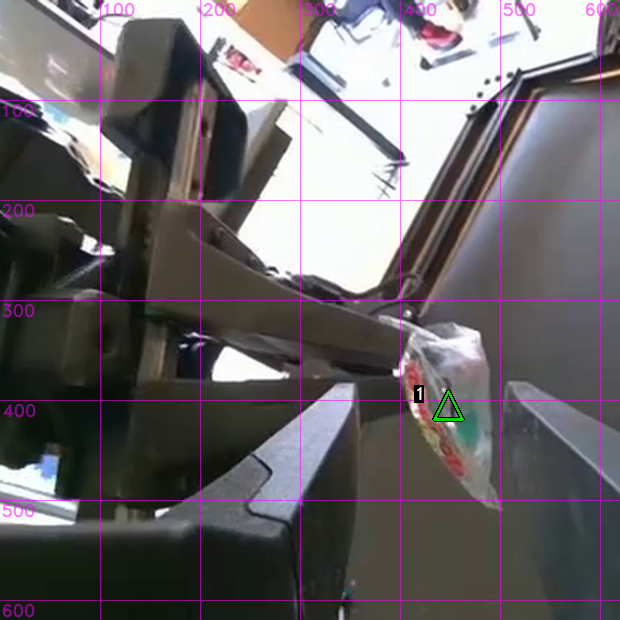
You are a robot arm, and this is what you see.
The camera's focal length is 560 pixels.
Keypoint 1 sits 1.7 cm from the gripper's fingertips.
